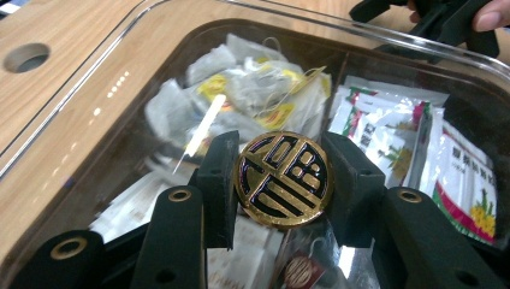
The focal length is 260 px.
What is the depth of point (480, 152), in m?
0.182
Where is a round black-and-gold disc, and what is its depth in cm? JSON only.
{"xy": [283, 178], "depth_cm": 9.4}
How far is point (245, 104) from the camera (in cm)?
19.2
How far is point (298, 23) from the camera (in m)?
0.317
